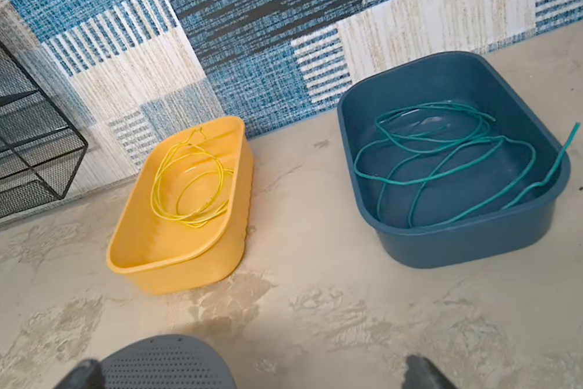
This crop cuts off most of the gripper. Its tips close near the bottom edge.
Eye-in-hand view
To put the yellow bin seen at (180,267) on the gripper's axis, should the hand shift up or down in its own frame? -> down
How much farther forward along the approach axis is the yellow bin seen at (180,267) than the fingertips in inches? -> 10.4
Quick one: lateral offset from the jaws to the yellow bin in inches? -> left 2.9
